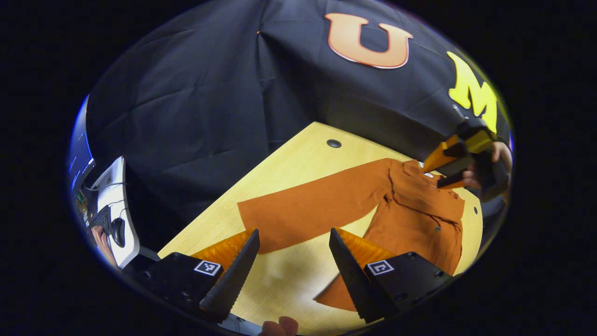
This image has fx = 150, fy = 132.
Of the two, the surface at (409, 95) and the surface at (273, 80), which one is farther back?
surface at (273, 80)

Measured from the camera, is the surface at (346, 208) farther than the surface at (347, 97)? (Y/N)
N

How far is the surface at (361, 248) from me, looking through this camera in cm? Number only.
9.8

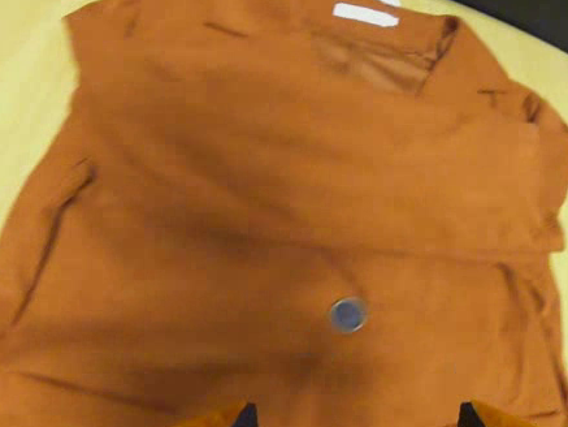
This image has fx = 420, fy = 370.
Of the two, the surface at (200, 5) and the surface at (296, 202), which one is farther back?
surface at (200, 5)

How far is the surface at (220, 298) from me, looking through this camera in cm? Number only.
24.6

